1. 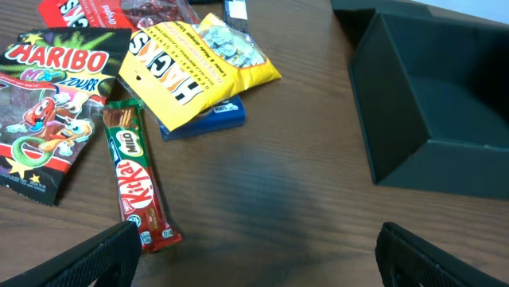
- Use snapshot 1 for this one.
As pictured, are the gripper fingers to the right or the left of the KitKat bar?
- right
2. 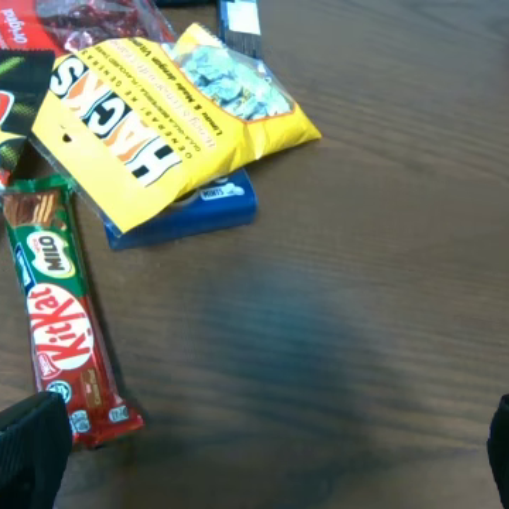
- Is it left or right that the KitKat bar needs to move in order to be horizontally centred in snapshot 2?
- right
